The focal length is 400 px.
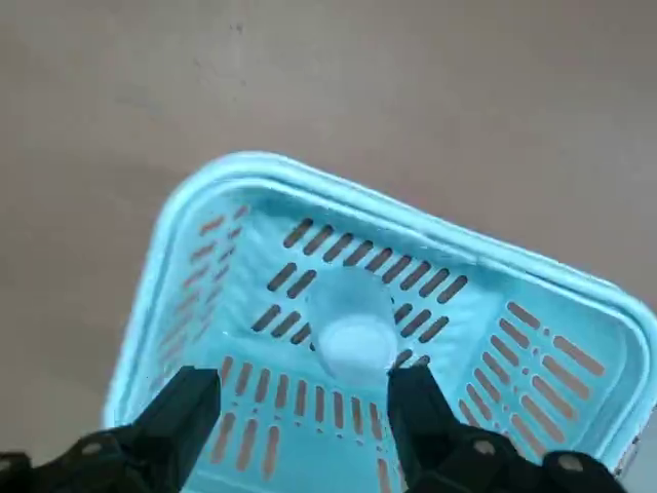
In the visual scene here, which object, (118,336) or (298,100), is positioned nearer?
(298,100)

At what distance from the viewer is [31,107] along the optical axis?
31.2 cm

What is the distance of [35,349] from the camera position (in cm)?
35.8

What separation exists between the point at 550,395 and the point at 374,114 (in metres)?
0.245

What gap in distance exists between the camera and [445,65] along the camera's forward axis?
12.37 inches

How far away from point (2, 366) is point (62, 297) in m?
0.091

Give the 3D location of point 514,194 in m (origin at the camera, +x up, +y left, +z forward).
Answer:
(0.048, -0.157, 0.339)

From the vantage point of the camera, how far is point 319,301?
1.034 feet

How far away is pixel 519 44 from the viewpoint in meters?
0.312

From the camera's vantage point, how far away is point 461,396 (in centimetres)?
36.4

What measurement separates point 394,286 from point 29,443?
14.98 inches

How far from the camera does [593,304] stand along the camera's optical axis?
20.4cm

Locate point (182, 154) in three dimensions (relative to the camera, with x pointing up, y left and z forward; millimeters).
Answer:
(79, 122, 324)

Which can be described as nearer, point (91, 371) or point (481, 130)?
point (481, 130)

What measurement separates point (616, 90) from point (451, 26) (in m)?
0.148

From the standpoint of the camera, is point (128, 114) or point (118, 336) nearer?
point (128, 114)

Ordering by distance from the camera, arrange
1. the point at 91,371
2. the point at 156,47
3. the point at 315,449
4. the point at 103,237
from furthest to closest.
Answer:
the point at 91,371 → the point at 103,237 → the point at 156,47 → the point at 315,449

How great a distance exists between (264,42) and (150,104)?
0.337 feet

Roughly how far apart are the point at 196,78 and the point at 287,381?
261 millimetres

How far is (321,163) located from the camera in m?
0.329

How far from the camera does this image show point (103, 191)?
328 mm

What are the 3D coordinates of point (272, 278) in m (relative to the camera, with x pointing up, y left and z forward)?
(-0.025, 0.052, 0.349)

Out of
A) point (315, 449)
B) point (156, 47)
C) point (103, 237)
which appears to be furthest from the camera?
point (103, 237)
